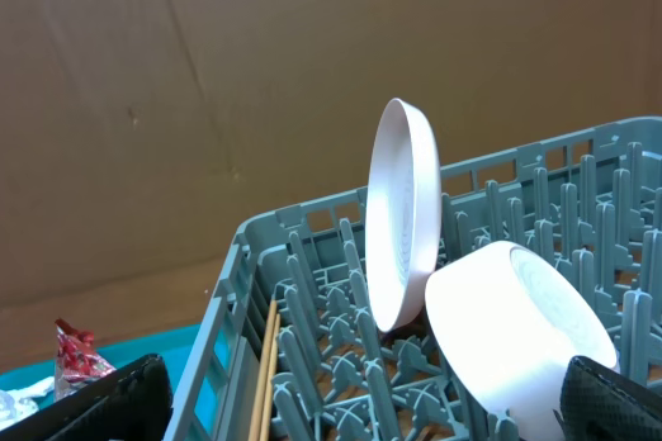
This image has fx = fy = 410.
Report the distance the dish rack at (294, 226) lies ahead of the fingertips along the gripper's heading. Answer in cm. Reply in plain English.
To be level with the dish rack at (294, 226), the gripper must still advance 34.9 centimetres.
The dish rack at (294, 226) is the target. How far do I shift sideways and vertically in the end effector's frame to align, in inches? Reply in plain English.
To center the dish rack at (294, 226) on the tool axis, the gripper moves 3.2 inches left and 4.7 inches down.
